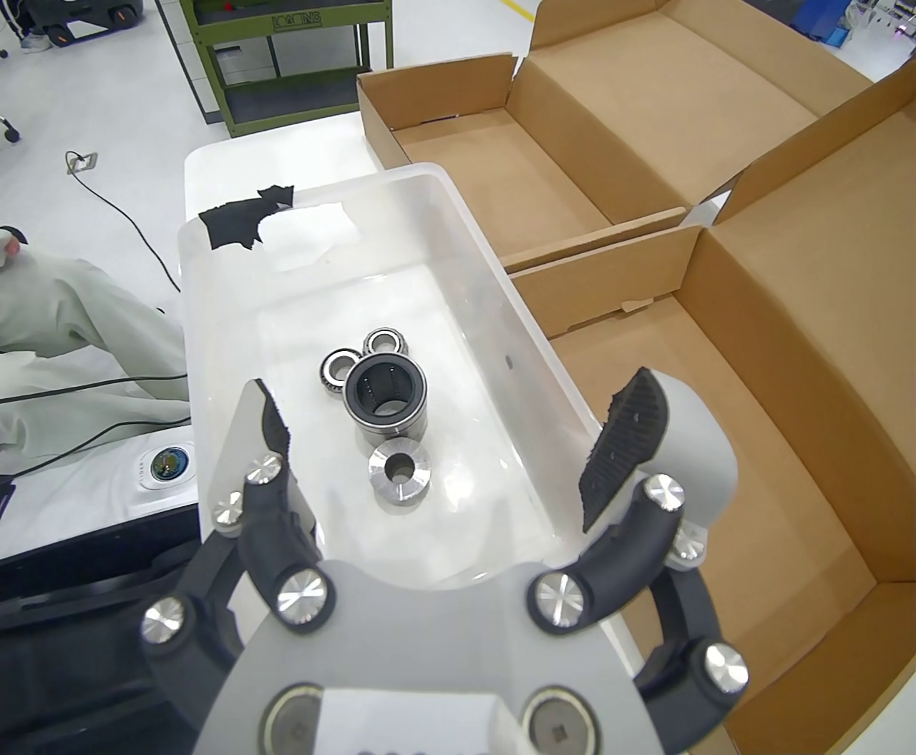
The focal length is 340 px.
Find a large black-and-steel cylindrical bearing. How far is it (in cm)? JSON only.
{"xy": [386, 397], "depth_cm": 24.7}
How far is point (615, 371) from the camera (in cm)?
28.8
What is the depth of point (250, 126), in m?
1.22
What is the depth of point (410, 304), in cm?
31.8
